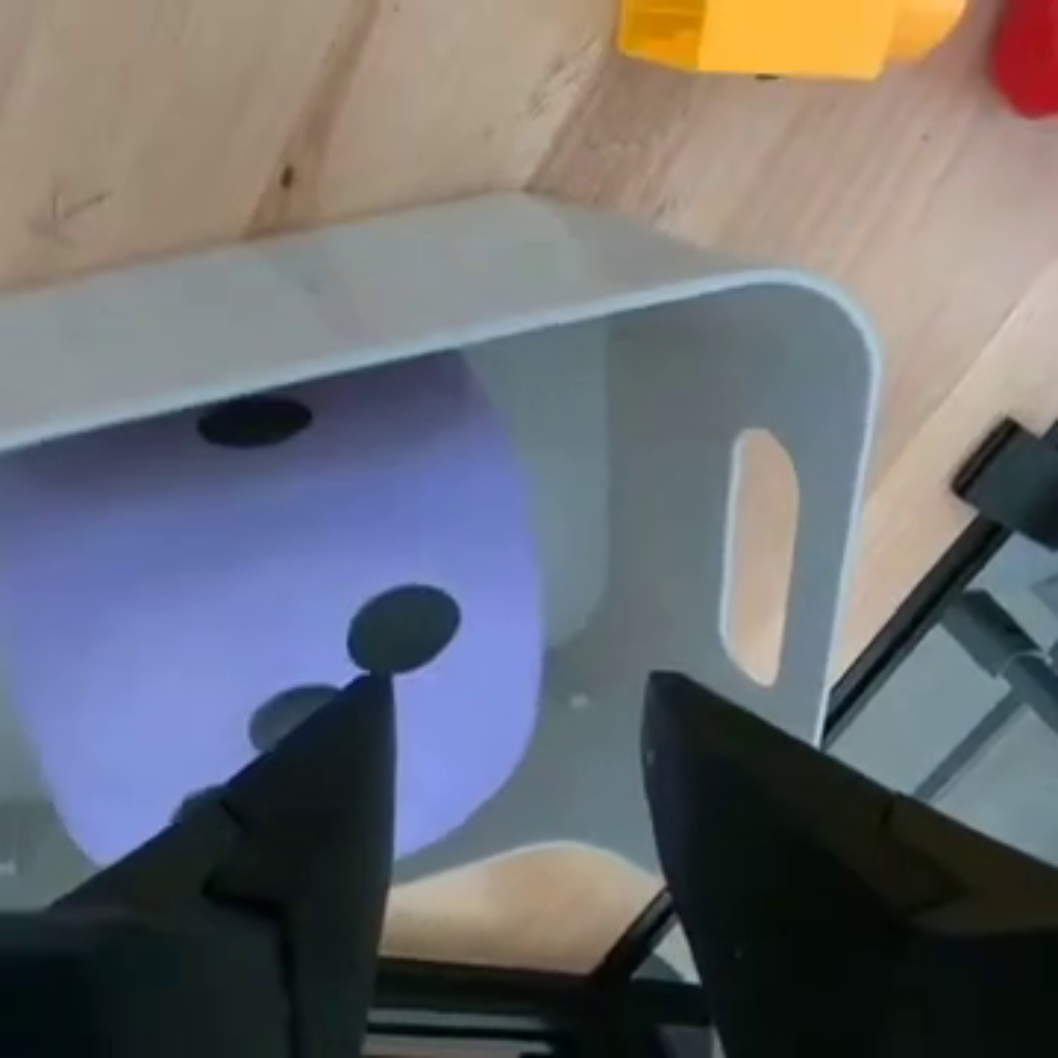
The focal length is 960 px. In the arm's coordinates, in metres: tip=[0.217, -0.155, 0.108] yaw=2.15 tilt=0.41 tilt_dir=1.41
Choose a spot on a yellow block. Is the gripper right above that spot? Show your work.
Yellow block: at (824, 48)
Where the gripper would land: (427, 549)
Error right in the picture ≈ 0.088 m
Error up in the picture ≈ 0.052 m
Picture right, in the arm's axes = (cos(yaw), sin(yaw)) = (cos(2.15), sin(2.15)) = (-0.547, 0.837)
Picture up, in the arm's axes = (-sin(yaw), cos(yaw)) = (-0.837, -0.547)
Move = error right × picture right + error up × picture up = 0.088 × (-0.547, 0.837) + 0.052 × (-0.837, -0.547) = (-0.092, 0.045) m
Goal = tip + move = (0.217, -0.155) + (-0.092, 0.045) = (0.125, -0.110) m
Length of the move = √((-0.092)² + 0.045²) = 0.102 m
Lined up (within 0.02 m)? 0.102 ≥ 0.02, so no
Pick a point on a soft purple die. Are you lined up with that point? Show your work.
Soft purple die: at (257, 545)
Where the gripper would land: (427, 549)
Error right in the picture ≈ -0.023 m
Error up in the picture ≈ 0.003 m
Picture right, in the arm's axes = (cos(yaw), sin(yaw)) = (cos(2.15), sin(2.15)) = (-0.547, 0.837)
Picture up, in the arm's axes = (-sin(yaw), cos(yaw)) = (-0.837, -0.547)
Move = error right × picture right + error up × picture up = -0.023 × (-0.547, 0.837) + 0.003 × (-0.837, -0.547) = (0.010, -0.021) m
Goal = tip + move = (0.217, -0.155) + (0.010, -0.021) = (0.227, -0.176) m
Length of the move = √(0.010² + (-0.021)²) = 0.023 m
Lined up (within 0.02 m)? 0.023 ≥ 0.02, so no
